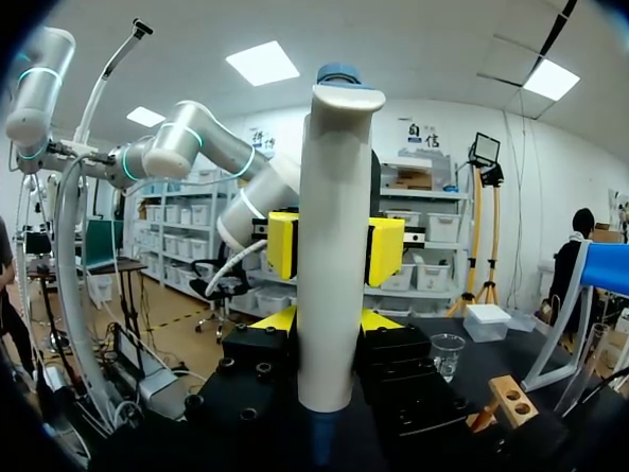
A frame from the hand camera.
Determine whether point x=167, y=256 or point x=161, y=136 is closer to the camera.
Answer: point x=161, y=136
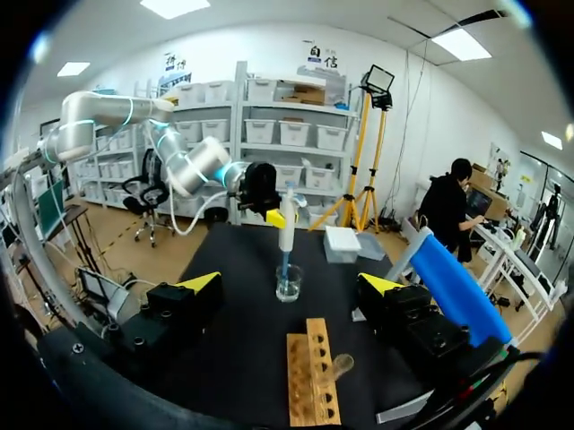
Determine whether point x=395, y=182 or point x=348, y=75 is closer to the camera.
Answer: point x=348, y=75
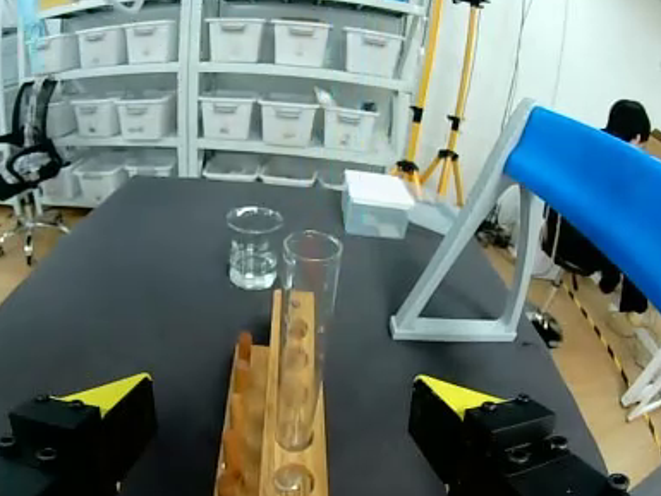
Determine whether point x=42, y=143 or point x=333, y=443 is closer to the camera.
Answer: point x=333, y=443
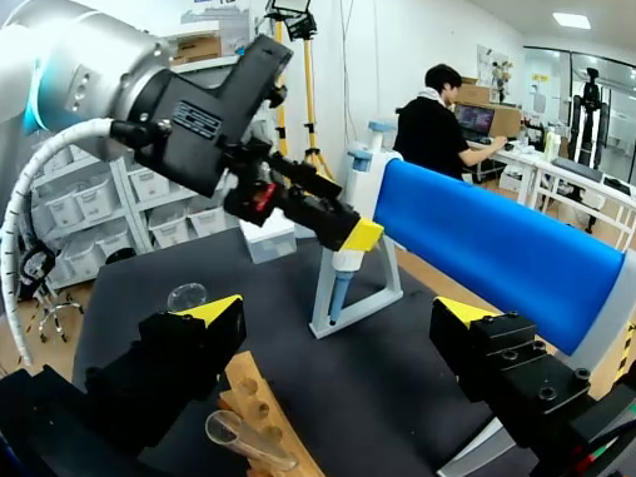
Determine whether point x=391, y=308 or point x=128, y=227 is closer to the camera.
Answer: point x=391, y=308
